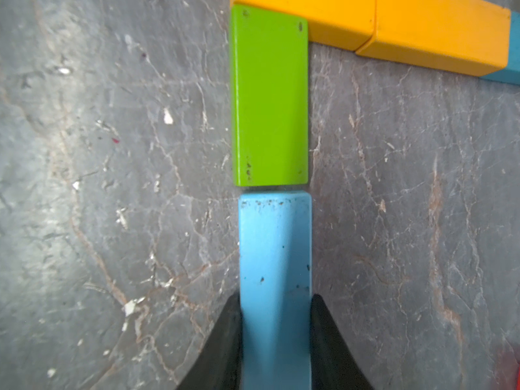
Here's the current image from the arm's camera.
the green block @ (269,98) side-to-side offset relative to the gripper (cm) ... left: 0.4
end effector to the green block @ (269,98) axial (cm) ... 2.7
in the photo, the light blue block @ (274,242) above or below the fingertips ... above
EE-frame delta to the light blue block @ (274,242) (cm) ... left: 0.1; up: 3.3; forward: 0.4
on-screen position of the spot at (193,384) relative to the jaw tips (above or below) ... below
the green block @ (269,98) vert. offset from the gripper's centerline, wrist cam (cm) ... up: 7.9
